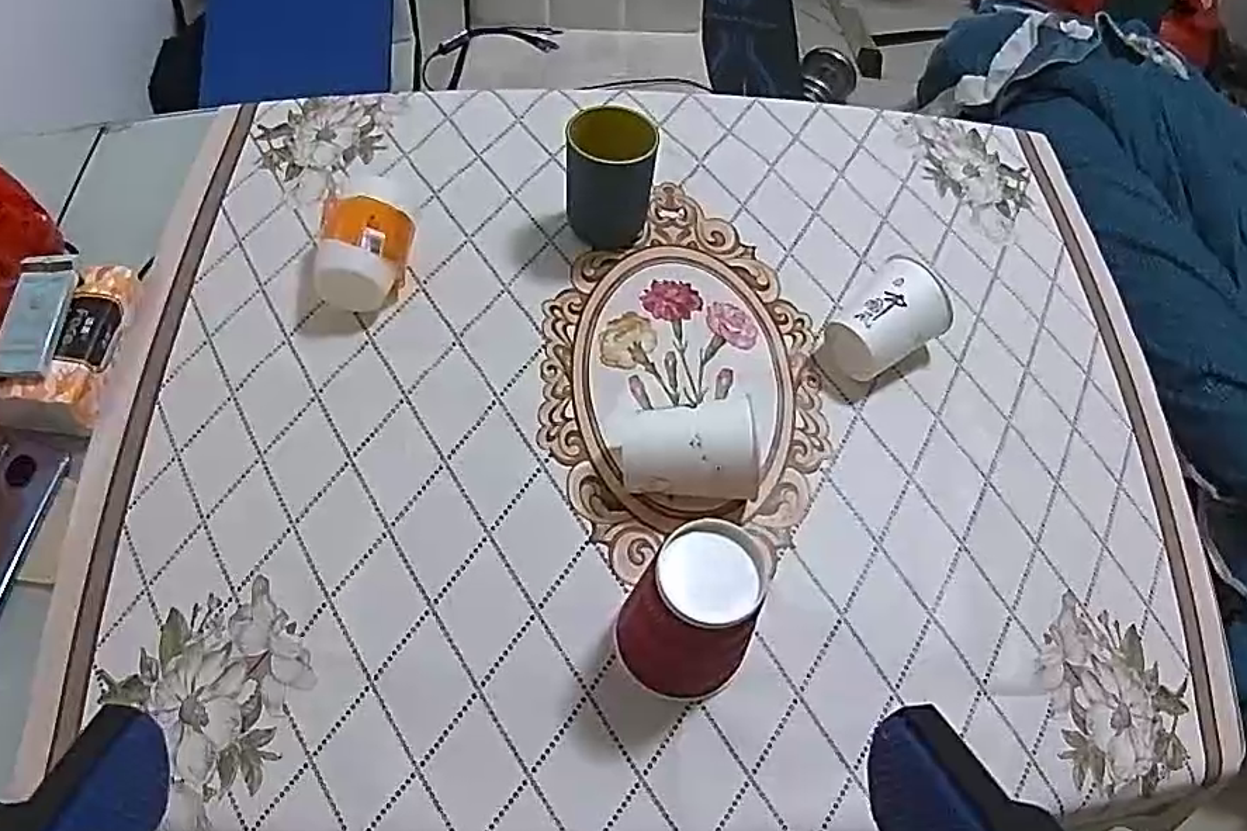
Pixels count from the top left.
range the white cup at pixel (901, 312) to the floral oval medallion at pixel (683, 319) (mm)	172
distance from camera to the floral oval medallion (mm)	667
the red paper cup at pixel (690, 610) physical width (mm)	68
the red paper cup at pixel (690, 610) vs the white cup at pixel (901, 312) closest	red paper cup
